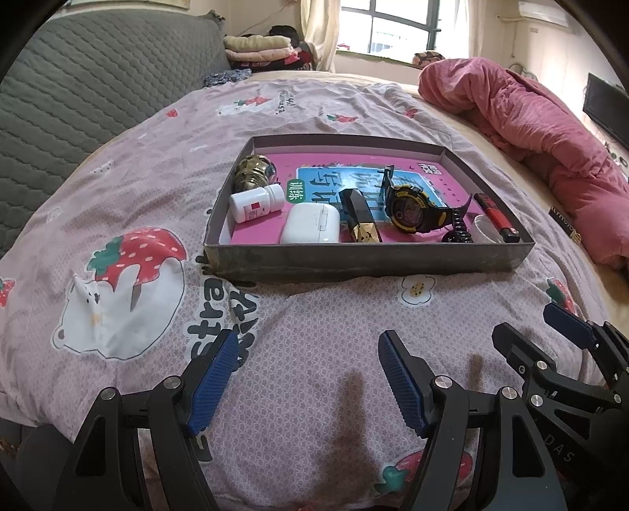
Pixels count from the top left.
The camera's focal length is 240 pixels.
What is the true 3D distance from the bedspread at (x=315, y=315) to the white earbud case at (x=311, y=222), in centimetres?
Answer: 7.0 cm
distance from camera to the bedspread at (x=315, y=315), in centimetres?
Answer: 16.4 cm
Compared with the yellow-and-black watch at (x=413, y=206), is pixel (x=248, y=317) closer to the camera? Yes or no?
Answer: yes
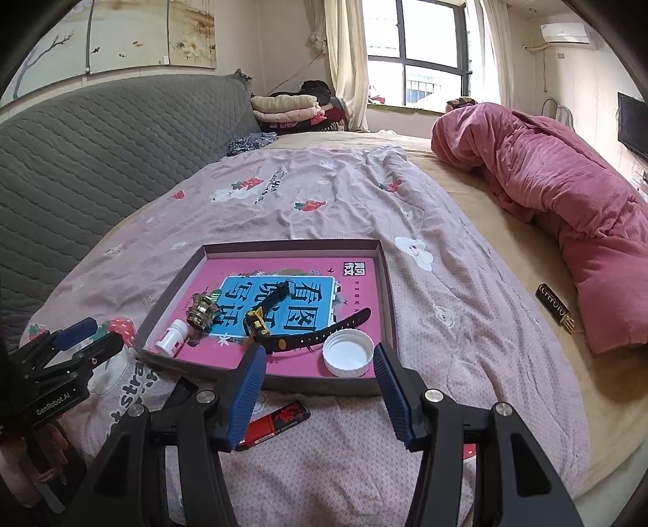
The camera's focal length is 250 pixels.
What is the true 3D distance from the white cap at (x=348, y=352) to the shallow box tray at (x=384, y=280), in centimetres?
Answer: 11.6 cm
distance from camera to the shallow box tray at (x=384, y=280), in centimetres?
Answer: 31.4 cm
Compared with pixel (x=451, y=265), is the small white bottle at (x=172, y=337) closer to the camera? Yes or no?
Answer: yes
